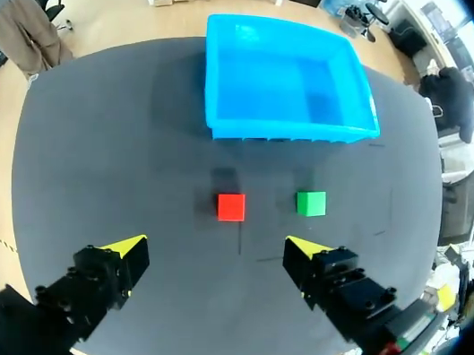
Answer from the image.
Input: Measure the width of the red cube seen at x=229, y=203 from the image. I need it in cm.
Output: Around 2.9 cm
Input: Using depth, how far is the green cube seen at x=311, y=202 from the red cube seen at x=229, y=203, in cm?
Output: Around 10.1 cm
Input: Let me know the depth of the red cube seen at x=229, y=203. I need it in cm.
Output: Around 20.7 cm
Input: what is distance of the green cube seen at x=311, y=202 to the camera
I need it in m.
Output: Around 0.207 m
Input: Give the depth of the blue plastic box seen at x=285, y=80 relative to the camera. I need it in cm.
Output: Around 24.9 cm
